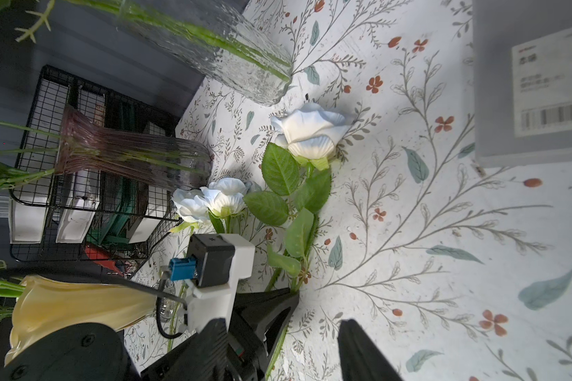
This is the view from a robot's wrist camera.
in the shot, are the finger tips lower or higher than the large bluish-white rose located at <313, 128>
lower

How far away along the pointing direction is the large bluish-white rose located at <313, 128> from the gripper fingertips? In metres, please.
about 0.162m

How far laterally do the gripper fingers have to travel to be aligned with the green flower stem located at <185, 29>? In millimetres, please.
left 99mm

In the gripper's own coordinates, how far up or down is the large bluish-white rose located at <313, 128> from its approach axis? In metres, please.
up 0.046m

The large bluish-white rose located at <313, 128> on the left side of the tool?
no

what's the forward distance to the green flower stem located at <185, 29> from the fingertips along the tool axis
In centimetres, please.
about 20.9cm

